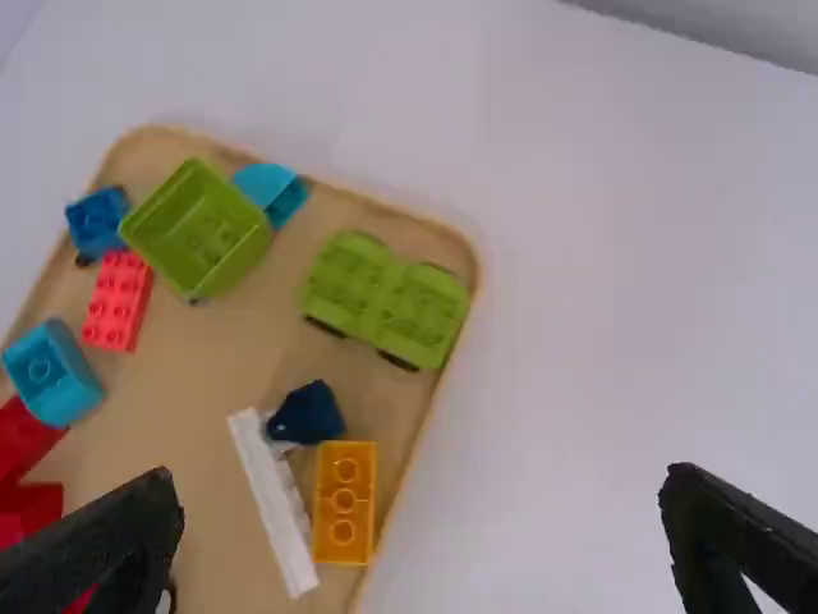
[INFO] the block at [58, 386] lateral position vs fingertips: 218 mm left.
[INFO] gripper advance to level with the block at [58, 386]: 176 mm.
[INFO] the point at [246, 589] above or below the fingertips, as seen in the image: Below.
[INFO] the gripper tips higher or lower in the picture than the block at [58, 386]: Lower.
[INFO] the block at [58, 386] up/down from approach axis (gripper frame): 98 mm down.
